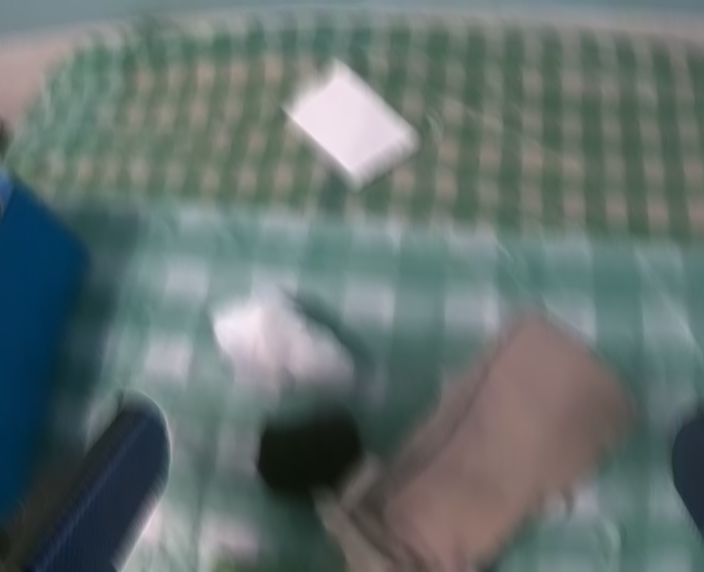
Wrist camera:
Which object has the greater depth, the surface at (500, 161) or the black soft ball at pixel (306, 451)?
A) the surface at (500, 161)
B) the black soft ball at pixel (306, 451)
A
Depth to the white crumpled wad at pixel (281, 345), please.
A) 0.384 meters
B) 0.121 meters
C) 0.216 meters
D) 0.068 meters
A
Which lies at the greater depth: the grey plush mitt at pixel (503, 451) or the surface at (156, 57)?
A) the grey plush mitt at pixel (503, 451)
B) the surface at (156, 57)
B
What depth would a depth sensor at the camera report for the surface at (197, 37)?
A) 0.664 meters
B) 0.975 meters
B
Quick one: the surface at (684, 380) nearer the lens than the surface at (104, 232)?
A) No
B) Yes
B
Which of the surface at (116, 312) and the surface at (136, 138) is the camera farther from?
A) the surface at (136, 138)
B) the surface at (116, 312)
A
